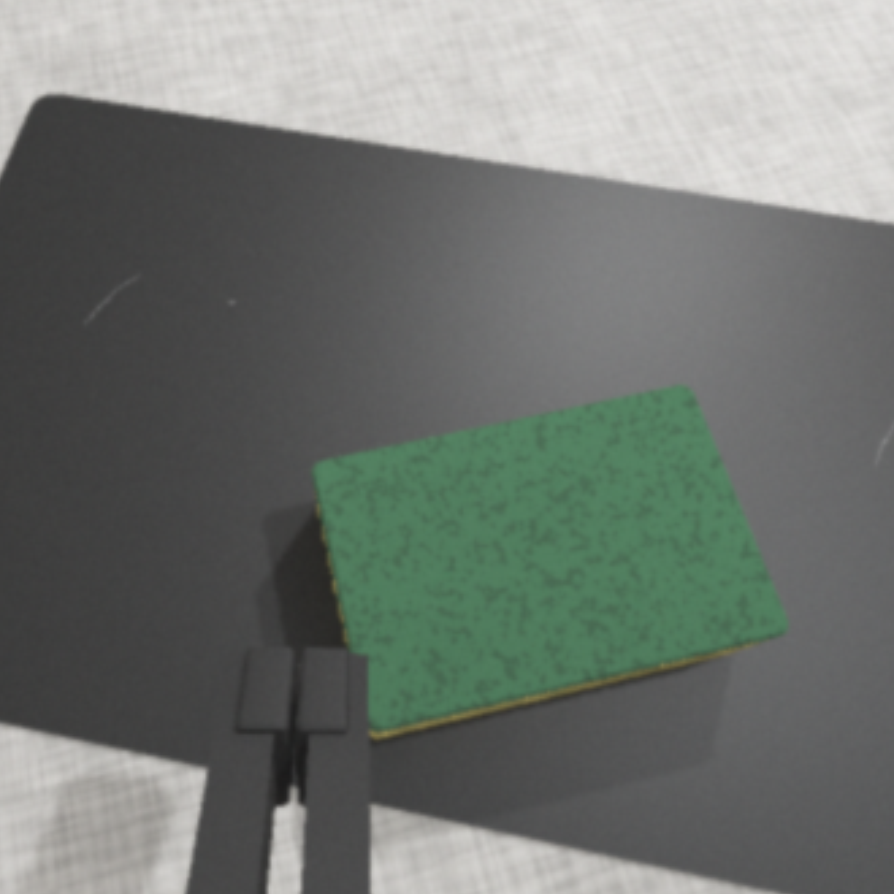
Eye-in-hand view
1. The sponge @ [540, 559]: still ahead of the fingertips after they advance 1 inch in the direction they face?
Yep.
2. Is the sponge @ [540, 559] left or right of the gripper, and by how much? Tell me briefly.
About 2.2 inches to the right.
